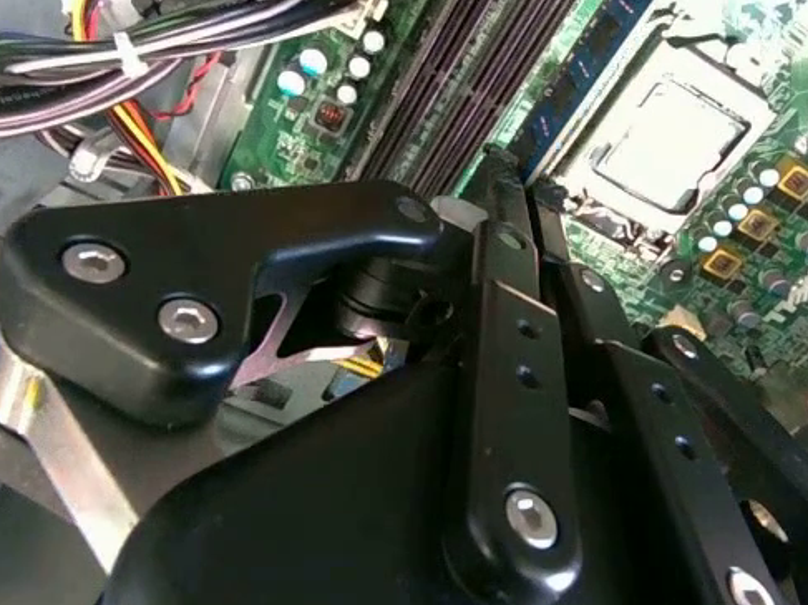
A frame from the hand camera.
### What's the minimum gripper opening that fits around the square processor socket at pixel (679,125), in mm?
54 millimetres.

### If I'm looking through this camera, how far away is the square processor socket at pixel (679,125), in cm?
20.0 centimetres.

